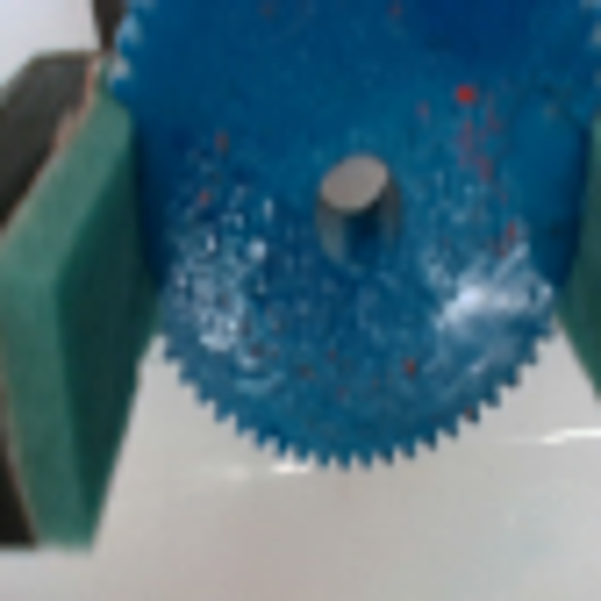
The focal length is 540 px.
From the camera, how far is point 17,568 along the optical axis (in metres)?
0.42

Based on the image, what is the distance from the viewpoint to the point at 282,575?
42.6cm

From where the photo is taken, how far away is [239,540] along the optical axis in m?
0.42

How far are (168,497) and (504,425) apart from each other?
26.6cm

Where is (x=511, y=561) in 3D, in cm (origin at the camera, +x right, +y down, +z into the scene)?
(18.0, 22.6, 42.7)

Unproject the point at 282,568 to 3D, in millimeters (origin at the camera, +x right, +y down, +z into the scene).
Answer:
(-18, 224, 424)

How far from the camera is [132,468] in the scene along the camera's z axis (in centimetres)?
39.6

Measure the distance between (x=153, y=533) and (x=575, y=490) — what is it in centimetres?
35.6

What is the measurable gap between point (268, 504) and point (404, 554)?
0.402ft

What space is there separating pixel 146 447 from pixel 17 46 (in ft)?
0.98

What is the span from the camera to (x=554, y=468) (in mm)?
409

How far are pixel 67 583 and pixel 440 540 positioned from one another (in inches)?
12.83

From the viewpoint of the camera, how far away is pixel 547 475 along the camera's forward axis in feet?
1.34

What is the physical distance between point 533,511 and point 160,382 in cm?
31.9

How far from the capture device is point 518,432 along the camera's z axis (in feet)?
1.29

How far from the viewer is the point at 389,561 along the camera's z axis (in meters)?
0.42

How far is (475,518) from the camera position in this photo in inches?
16.34

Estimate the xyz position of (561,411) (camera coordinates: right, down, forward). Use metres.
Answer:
(0.201, 0.086, 0.395)
